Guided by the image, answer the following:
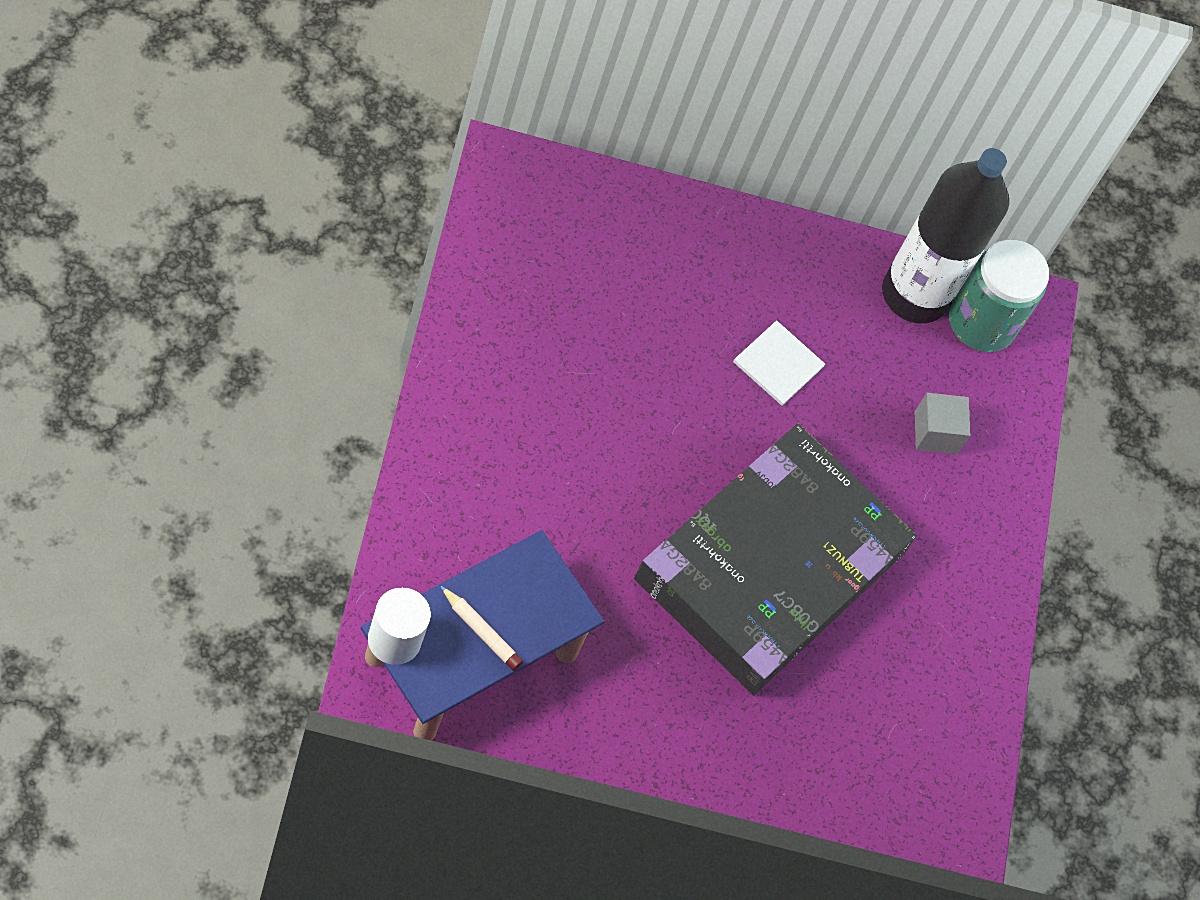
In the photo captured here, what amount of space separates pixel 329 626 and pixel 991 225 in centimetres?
131.4

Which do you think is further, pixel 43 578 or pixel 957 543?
pixel 43 578

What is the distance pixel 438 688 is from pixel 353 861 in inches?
8.16

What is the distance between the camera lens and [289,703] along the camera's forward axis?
402.4 centimetres

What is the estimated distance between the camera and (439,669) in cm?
301.2

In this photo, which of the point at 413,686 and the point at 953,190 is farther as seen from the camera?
the point at 953,190

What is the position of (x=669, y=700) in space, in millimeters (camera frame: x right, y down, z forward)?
(79, 283, 3146)

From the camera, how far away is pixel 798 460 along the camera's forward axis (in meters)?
3.254

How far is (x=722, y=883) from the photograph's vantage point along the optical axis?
284.3 cm

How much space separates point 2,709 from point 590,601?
1.214 meters

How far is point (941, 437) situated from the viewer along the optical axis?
3321 mm

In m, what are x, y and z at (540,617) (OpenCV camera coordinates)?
(-0.065, 0.184, 3.061)

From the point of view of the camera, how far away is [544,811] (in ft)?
9.054

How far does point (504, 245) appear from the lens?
3.371 m

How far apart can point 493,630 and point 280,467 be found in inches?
48.28

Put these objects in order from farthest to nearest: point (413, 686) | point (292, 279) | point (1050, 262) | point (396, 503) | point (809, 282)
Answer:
point (1050, 262), point (292, 279), point (809, 282), point (396, 503), point (413, 686)

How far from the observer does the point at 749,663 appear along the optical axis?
3126mm
